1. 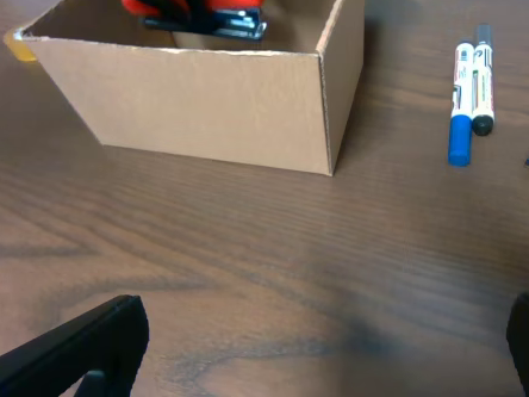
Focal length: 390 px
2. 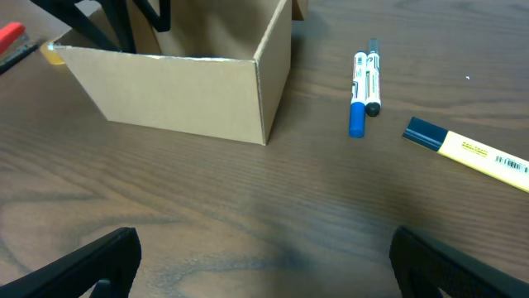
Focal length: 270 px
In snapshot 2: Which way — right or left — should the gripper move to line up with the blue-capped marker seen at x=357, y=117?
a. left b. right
b
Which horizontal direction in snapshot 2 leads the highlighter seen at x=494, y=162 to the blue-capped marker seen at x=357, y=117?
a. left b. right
a
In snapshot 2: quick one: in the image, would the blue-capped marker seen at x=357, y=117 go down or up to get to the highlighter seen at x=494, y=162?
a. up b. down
b
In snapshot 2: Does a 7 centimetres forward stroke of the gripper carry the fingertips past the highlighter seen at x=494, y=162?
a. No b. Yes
a
